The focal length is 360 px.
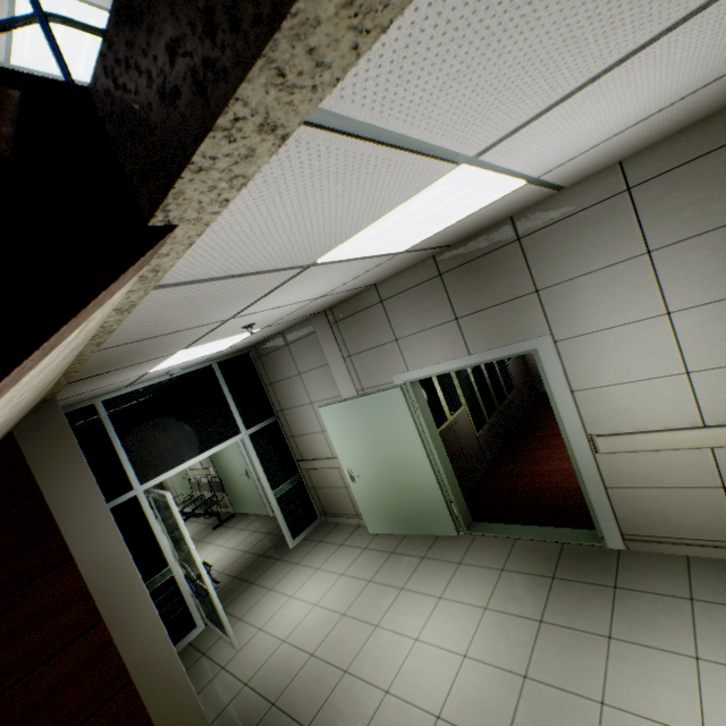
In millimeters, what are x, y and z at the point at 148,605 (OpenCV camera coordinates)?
(-1649, 1858, 2785)

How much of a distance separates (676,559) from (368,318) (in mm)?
3740

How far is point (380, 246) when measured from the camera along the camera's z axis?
232cm

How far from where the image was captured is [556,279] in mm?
3135

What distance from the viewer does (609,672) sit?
253cm

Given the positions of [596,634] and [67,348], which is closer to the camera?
[67,348]

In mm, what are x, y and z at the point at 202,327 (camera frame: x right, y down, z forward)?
(-1171, -261, 2648)

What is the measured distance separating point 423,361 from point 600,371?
5.64 feet

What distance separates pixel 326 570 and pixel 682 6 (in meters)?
5.66

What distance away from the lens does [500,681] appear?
9.00ft

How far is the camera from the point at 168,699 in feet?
9.00

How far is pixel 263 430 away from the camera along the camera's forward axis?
6055 mm

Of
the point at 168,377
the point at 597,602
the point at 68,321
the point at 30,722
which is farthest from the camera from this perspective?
the point at 168,377

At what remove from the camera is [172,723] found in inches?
107

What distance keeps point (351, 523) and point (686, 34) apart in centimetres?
617

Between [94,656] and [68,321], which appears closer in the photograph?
[68,321]

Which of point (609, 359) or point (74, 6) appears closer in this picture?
point (609, 359)

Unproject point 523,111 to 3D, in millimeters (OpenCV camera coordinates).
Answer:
(516, -807, 1166)

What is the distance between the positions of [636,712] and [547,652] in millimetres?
621

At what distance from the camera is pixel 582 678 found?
2.55 metres

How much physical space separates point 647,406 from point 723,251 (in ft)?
4.10

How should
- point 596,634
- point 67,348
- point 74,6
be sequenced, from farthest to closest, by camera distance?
point 74,6 → point 596,634 → point 67,348

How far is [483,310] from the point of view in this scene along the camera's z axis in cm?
360
